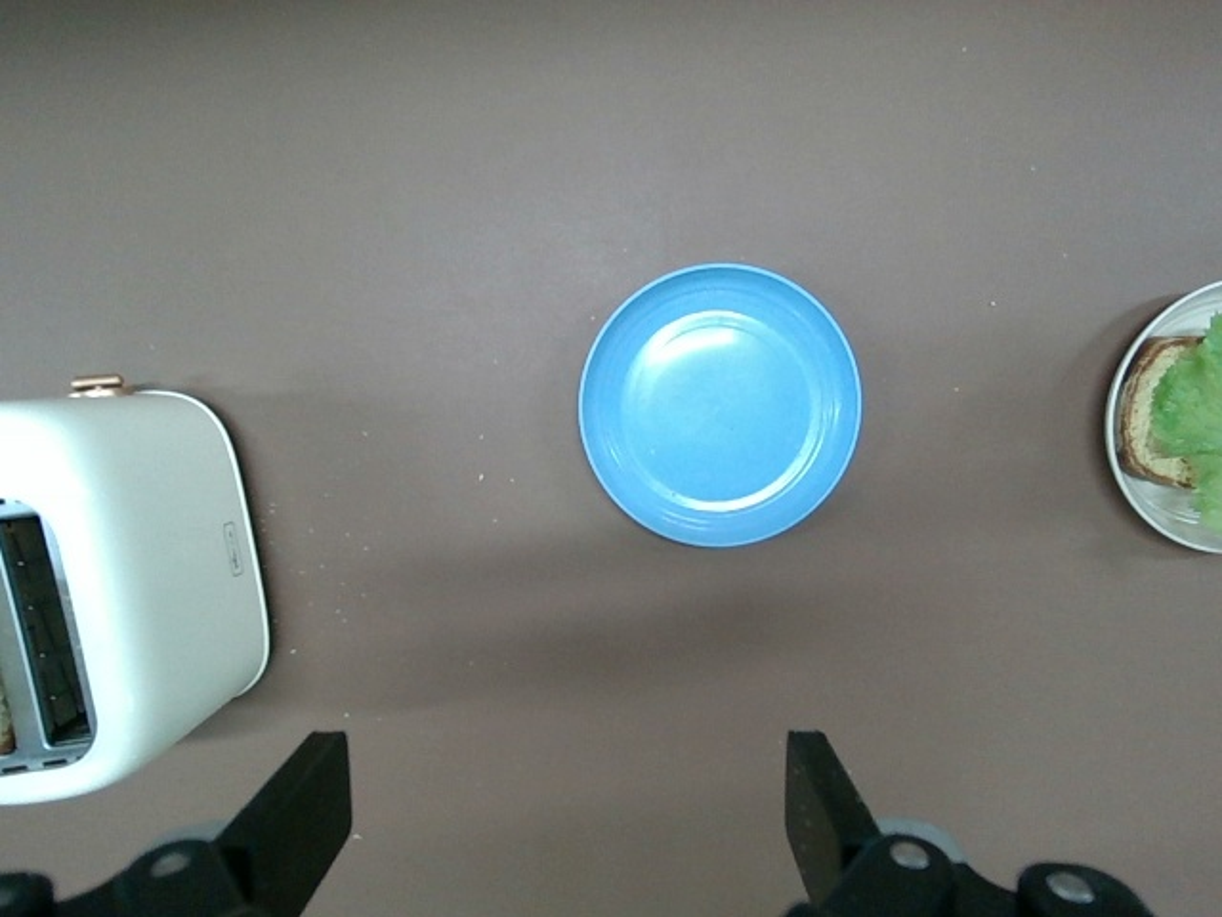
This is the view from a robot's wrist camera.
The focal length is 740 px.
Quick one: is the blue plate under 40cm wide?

Yep

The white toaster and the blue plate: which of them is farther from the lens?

The blue plate

